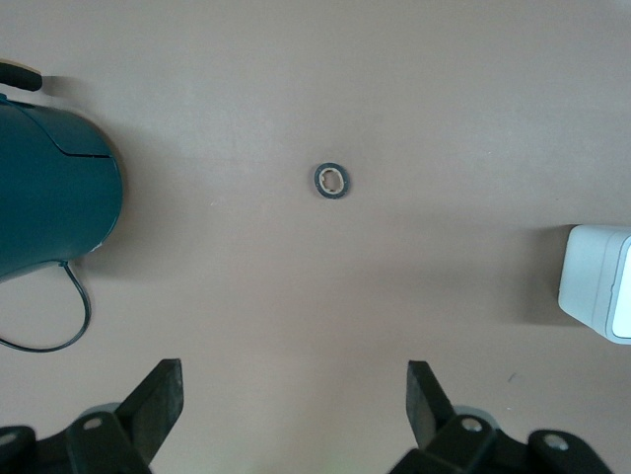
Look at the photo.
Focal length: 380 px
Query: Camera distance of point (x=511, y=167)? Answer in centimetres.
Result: 57.8 centimetres
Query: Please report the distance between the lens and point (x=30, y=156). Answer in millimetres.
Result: 415 millimetres
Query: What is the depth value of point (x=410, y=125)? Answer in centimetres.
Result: 56.9 centimetres
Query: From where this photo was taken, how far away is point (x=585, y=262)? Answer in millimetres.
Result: 542 millimetres
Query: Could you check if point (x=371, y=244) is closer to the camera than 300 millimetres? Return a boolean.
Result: False
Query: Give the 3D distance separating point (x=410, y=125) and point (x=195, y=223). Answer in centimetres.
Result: 36.2 centimetres
